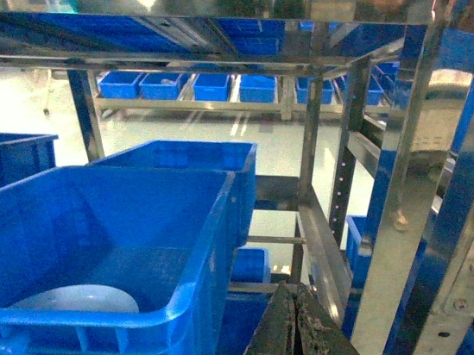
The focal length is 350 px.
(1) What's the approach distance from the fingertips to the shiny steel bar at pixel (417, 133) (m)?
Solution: 0.165 m
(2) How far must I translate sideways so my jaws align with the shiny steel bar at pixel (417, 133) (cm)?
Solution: 10.1 cm right
